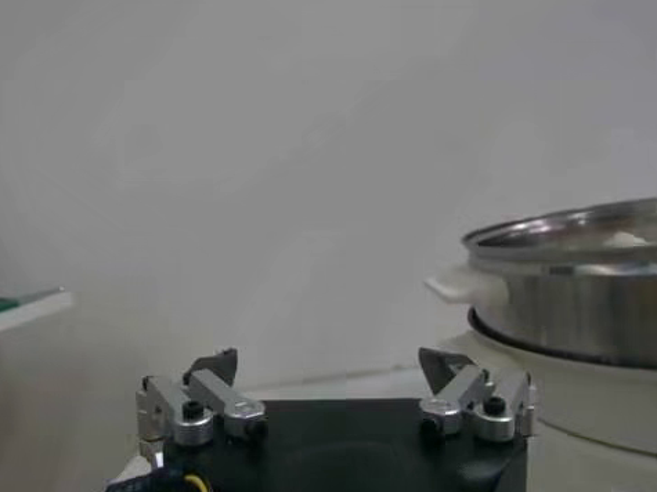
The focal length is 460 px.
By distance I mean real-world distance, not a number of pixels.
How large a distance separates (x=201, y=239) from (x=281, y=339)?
0.200 meters

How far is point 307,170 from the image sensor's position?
26.64 inches

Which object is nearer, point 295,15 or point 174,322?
point 295,15

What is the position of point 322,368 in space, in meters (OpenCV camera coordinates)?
(-0.009, 0.193, 0.716)

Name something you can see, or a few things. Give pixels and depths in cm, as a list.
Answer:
- steamer (621, 290): 26.7 cm

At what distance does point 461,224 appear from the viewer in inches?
26.69

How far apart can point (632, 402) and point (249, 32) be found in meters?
0.628

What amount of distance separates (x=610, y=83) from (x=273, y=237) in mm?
521

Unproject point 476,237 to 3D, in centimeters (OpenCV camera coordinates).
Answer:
(14.4, -0.9, 45.2)

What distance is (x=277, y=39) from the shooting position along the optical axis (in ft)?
2.151

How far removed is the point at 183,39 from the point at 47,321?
0.500m

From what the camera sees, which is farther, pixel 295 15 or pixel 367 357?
pixel 367 357

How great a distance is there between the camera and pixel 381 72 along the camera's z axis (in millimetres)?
656

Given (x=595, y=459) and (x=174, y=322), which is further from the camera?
(x=174, y=322)

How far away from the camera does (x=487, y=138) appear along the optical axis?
0.661 meters

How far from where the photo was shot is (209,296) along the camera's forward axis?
70.7 centimetres

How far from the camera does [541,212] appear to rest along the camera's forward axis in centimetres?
67.1

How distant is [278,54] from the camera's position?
65.8 cm
